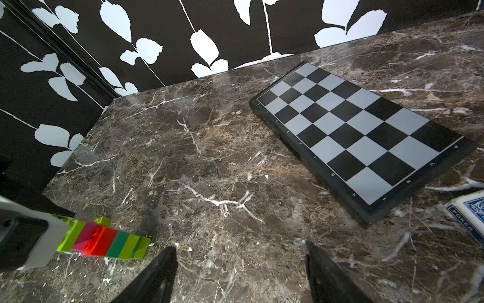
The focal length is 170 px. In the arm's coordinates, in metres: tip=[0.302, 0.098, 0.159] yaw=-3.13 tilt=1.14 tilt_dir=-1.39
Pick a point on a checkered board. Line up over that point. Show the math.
Checkered board: pixel (368, 146)
Spot straight below the gripper: (283, 276)
Error right in the image ≈ 0.134 m
Error up in the image ≈ 0.126 m
Image right, in the arm's axes = (cos(yaw), sin(yaw)) = (cos(-3.13), sin(-3.13)) = (-1.000, -0.012)
Image up, in the arm's axes = (-sin(yaw), cos(yaw)) = (0.012, -1.000)
Move = error right × image right + error up × image up = 0.134 × (-1.000, -0.012) + 0.126 × (0.012, -1.000) = (-0.132, -0.128) m
Target = tip + move = (0.302, 0.098) + (-0.132, -0.128) = (0.170, -0.030) m
Distance to move = √((-0.132)² + (-0.128)²) = 0.184 m
Lined up to begin with (within 0.02 m)? 0.184 ≥ 0.02, so no
